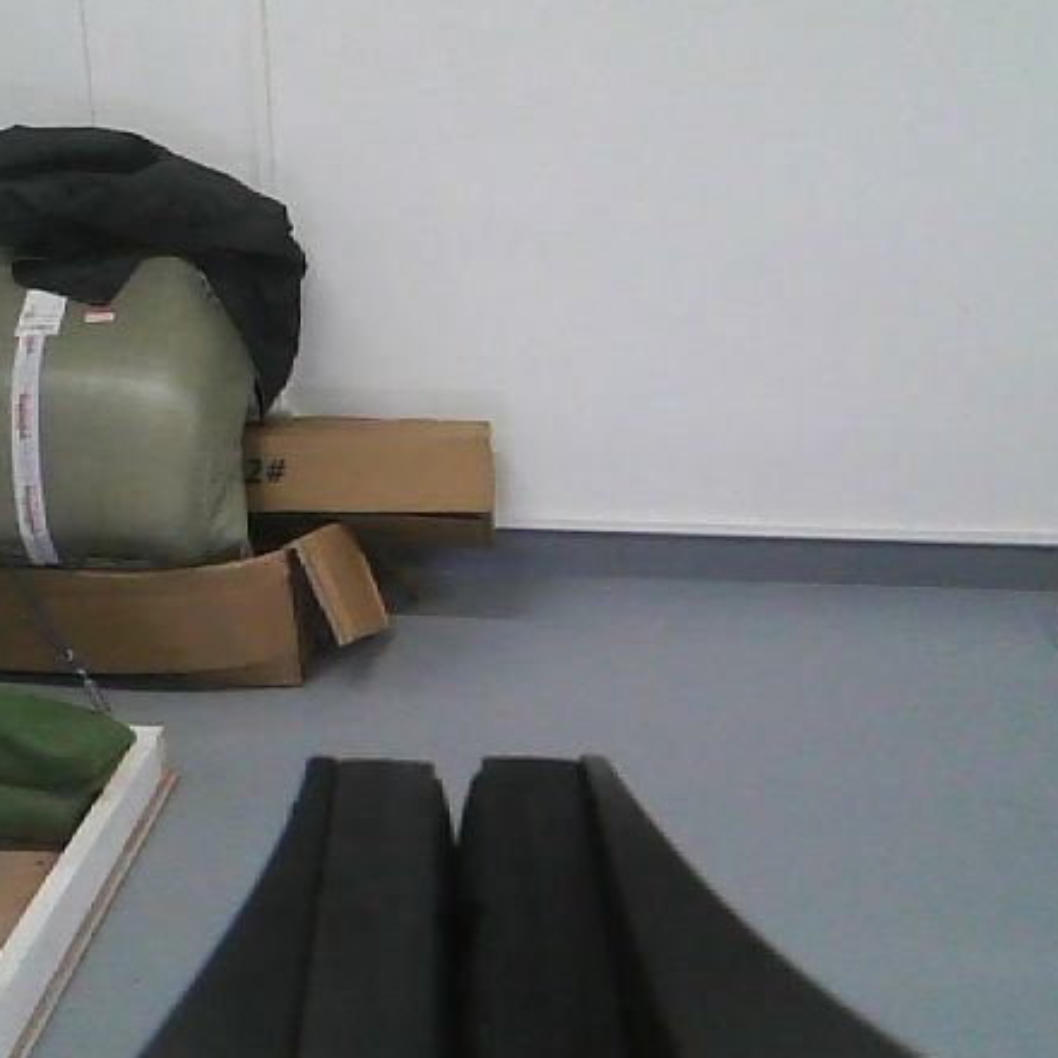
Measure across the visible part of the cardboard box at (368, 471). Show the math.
Actual size ≈ 23.7 cm
Opposite edges: (367, 540), (370, 420)
Size in pixels = sqrt((370 - 367)^2 + (540 - 420)^2) = 120 px
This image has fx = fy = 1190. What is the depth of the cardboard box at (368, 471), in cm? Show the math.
Distance from the camera = focal length * actual size / size in pixels = 1190 * 23.7 / 120 = 235.0 cm
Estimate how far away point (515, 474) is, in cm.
243.8
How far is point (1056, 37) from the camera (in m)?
2.082
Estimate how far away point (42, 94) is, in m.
2.250
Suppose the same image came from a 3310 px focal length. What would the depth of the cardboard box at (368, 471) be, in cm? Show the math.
Distance from the camera = focal length * actual size / size in pixels = 3310 * 23.7 / 120 = 653.7 cm
